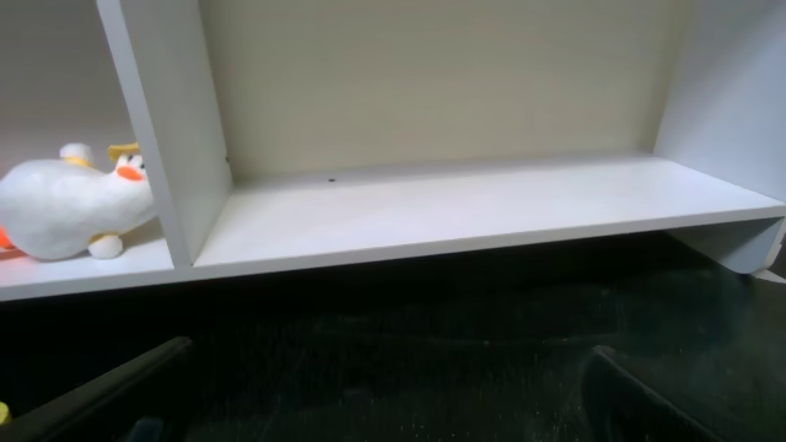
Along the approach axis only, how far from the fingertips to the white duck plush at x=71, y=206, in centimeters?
17.9
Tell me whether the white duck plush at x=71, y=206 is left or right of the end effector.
left
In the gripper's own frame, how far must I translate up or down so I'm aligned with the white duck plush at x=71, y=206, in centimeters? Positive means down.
5.0
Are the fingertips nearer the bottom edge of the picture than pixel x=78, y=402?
no
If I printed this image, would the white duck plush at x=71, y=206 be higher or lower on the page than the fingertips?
higher
